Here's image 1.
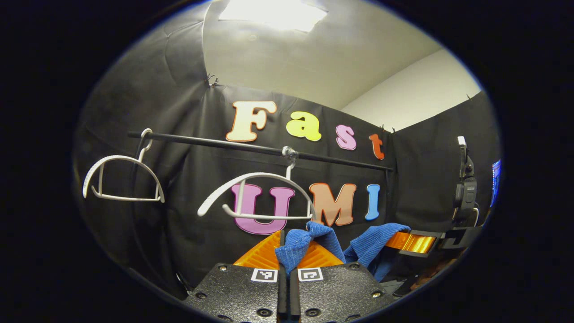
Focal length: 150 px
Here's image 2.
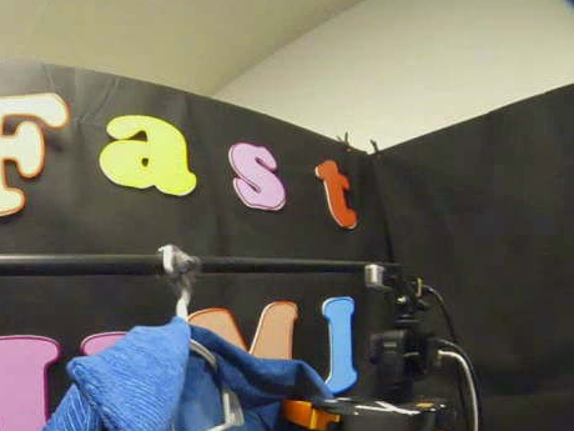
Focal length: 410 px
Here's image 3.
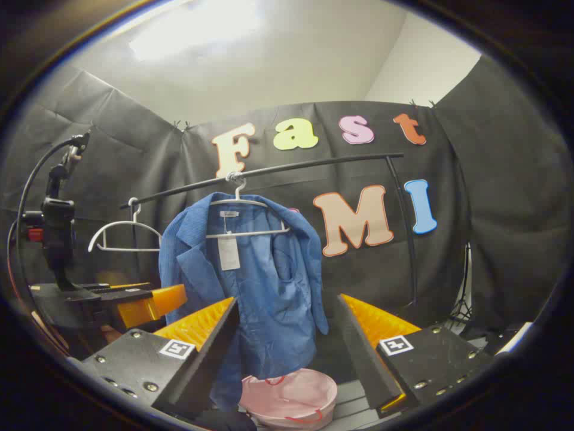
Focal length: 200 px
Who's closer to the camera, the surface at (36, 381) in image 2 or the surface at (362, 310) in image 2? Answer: surface at (36, 381) in image 2
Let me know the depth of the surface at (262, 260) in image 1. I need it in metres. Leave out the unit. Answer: 0.080
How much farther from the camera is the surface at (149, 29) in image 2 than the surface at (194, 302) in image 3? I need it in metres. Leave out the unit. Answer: 1.426
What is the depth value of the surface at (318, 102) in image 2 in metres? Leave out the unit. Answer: 2.005
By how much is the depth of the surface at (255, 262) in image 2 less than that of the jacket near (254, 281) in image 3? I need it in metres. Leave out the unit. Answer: 0.064
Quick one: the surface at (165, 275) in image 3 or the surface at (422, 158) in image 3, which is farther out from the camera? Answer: surface at (422, 158) in image 3
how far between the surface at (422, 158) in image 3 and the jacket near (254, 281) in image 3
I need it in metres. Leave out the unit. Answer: 1.103
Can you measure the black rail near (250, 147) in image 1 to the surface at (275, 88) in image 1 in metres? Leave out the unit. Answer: 1.863
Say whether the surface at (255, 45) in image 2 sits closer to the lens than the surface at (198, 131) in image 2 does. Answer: no
